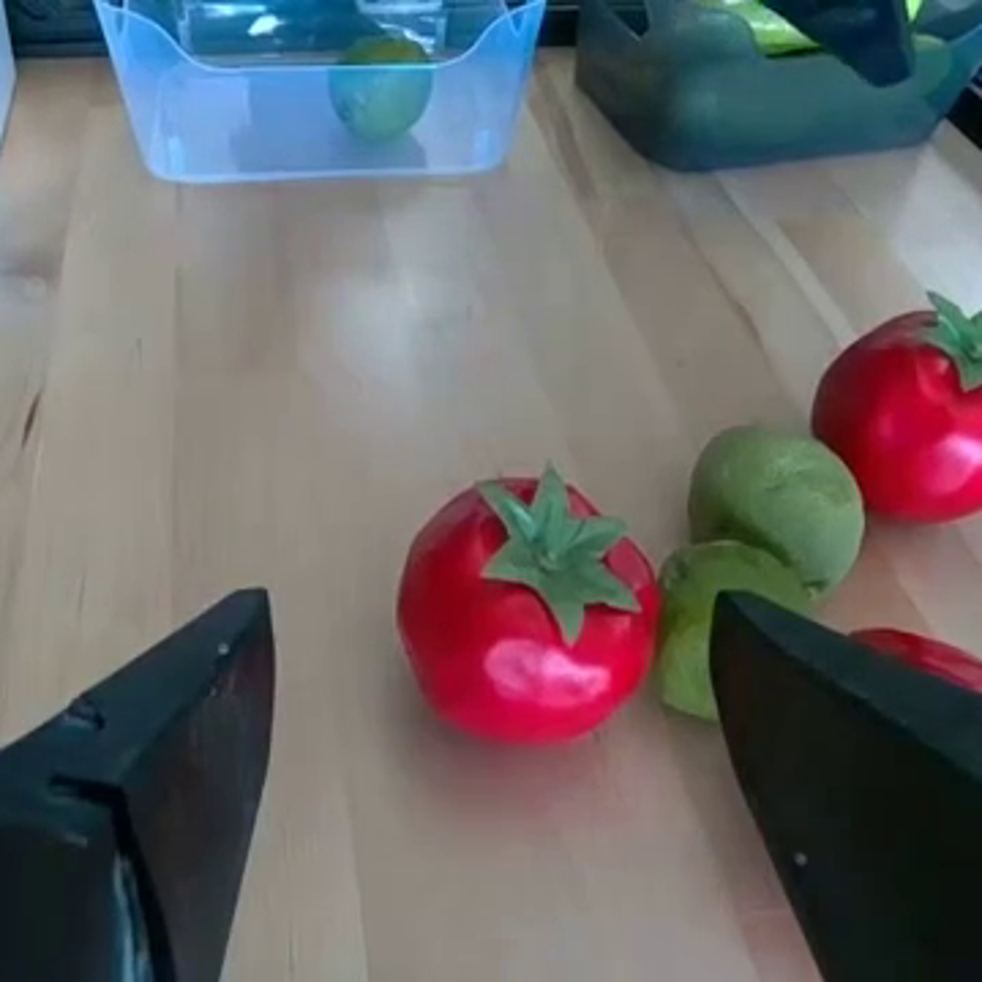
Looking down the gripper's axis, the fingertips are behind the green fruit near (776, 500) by 152 mm.
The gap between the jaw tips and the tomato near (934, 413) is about 223 mm.
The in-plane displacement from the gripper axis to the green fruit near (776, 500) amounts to 97 mm right and 40 mm down.
